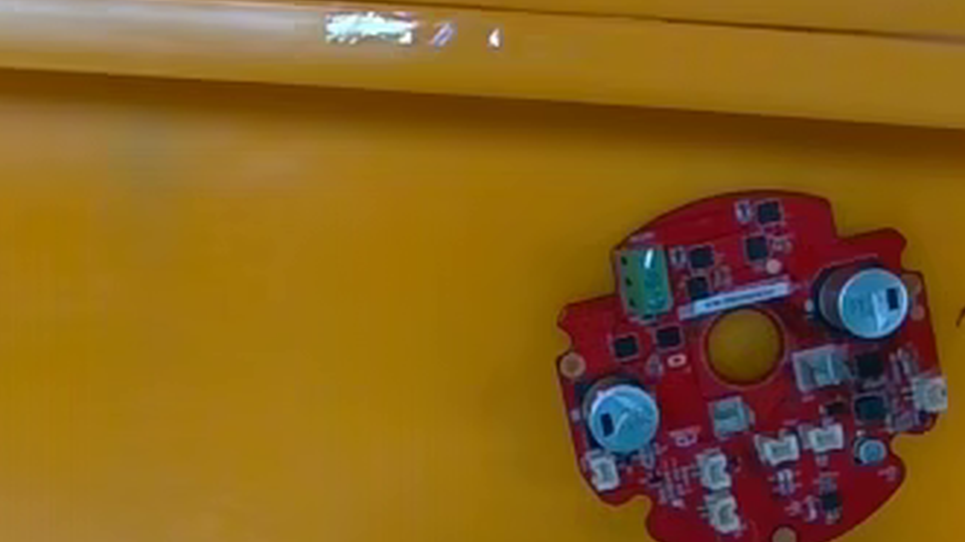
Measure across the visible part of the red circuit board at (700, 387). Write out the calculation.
Physical size ≈ 9.1 cm
Opposite edges: (570, 416), (934, 335)
Size in pixels = √((934 - 570)² + (416 - 335)²) = 373 px
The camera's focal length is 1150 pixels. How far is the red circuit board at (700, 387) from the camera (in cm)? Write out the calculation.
Depth = focal length · physical size / size in pixels = 1150 · 9.1 / 373 = 28.1 cm
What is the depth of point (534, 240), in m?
0.28
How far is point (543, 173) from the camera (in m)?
0.27
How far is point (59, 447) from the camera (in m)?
0.30
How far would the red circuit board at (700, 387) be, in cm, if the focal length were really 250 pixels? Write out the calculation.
Depth = focal length · physical size / size in pixels = 250 · 9.1 / 373 = 6.1 cm
